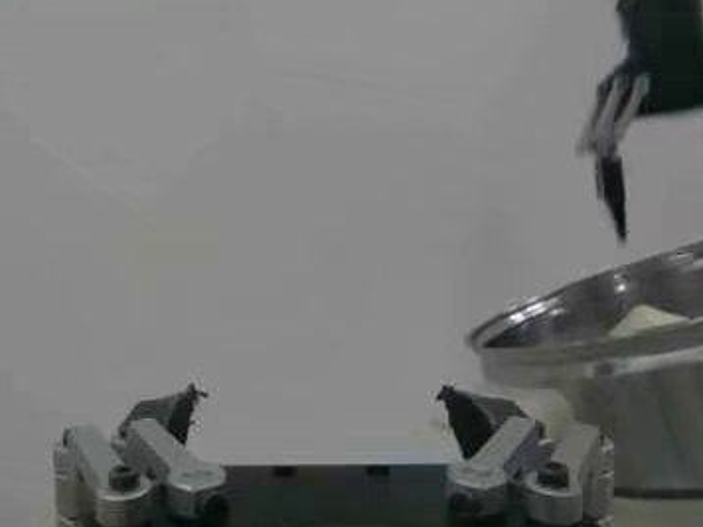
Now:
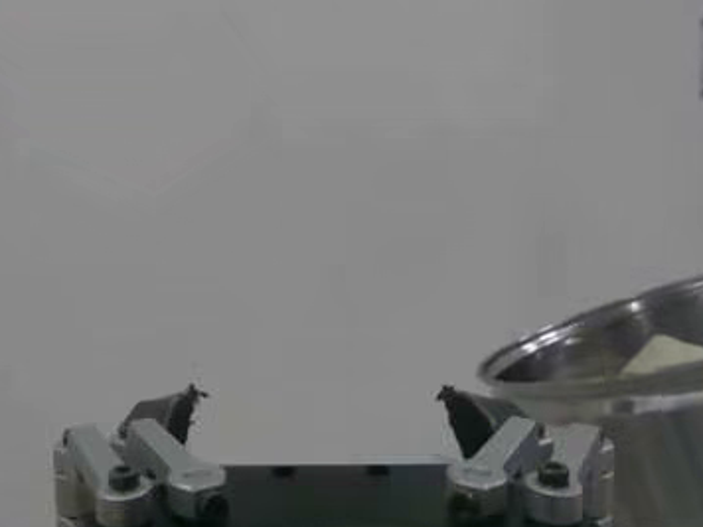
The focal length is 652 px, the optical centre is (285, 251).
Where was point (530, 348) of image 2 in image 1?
[517, 318]
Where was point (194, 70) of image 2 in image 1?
[187, 47]
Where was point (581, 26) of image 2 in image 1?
[568, 4]
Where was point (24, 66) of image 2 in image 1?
[17, 43]
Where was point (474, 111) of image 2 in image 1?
[463, 88]
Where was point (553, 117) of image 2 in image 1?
[540, 94]
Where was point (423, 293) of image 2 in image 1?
[413, 266]
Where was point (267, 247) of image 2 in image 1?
[261, 223]
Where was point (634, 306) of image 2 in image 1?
[616, 278]
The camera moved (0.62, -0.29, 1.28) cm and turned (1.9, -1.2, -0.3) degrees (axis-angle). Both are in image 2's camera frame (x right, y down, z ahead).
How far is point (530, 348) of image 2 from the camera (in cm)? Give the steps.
Same point in image 1: (517, 318)
Lens distortion: small
Corrected for the turn = (517, 318) rotated by (-1.9, 1.2, 0.3) degrees = (533, 342)
Shift in y = 342 - 348 = -6 px, too small to triangulate
Depth by eye ≈ 43.6 cm
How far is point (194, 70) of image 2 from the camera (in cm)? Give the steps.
Same point in image 1: (187, 47)
Lens distortion: small
Corrected for the turn = (187, 47) rotated by (-1.9, 1.2, 0.3) degrees = (203, 71)
Shift in x = 203 - 194 = 9 px, too small to triangulate
Depth by eye ≈ 60.4 cm
